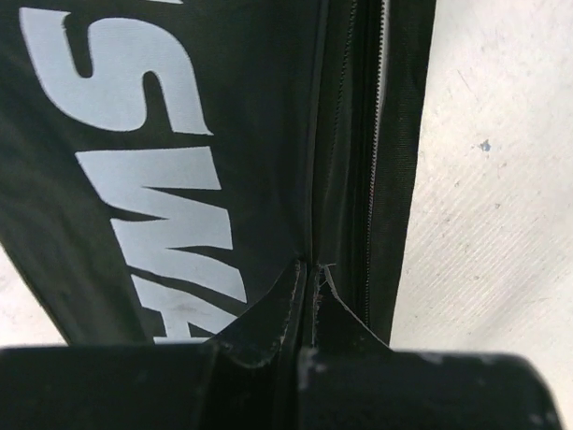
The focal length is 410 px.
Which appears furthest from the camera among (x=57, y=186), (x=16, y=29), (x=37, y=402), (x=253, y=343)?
(x=57, y=186)

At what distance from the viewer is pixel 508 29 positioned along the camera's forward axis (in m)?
0.153

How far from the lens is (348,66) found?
0.154 m

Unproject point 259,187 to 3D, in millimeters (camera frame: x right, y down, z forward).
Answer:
(-11, -12, 173)

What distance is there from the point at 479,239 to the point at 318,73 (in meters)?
0.112

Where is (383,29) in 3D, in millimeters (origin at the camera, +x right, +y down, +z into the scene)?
(37, -70, 151)

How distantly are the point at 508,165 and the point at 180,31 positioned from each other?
14.8 cm

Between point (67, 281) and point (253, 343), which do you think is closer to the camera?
point (253, 343)

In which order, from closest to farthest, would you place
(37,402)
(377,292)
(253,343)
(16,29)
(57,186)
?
(37,402), (253,343), (16,29), (57,186), (377,292)

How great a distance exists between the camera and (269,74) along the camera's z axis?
6.10 inches

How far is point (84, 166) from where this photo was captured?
16.9 centimetres

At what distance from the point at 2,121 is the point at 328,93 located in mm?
122

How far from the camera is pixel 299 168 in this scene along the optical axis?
0.549 ft

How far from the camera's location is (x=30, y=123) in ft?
0.531

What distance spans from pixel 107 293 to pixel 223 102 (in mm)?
102

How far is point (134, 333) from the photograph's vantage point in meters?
0.200

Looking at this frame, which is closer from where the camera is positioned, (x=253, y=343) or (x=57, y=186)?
(x=253, y=343)

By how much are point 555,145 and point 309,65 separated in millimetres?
118

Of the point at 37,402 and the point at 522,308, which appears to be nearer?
the point at 37,402

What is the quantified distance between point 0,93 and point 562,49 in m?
0.219

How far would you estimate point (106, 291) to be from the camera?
0.625 ft

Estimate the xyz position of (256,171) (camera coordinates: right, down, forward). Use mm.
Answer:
(-12, -18, 171)

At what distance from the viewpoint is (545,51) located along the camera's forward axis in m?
0.157
